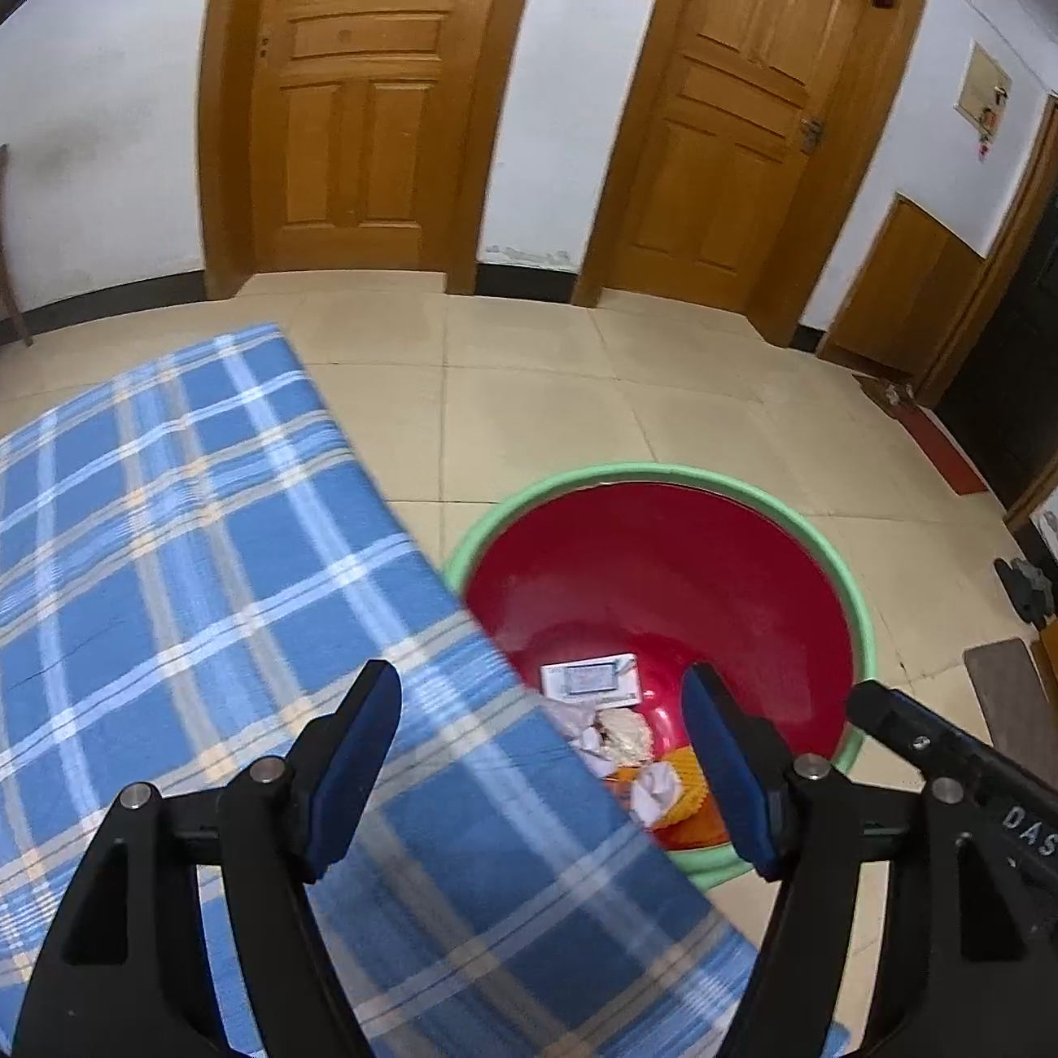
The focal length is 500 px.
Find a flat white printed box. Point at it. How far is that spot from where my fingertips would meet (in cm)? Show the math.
Where the fingertips would meet: pixel (545, 669), depth: about 13.1 cm
Flat white printed box: pixel (592, 678), depth: about 45.3 cm
Forward = object depth - fingertip depth = 45.3 - 13.1 = 32.2 cm
Right of the fingertips: about 4.2 cm
Down from the fingertips: about 9.5 cm
Total distance = sqrt(forward^2 + right^2 + down^2) = sqrt(32.2^2 + 4.2^2 + 9.5^2) = 33.8 cm
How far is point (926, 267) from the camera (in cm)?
149.5
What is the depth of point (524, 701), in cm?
17.9
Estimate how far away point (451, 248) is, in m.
1.431
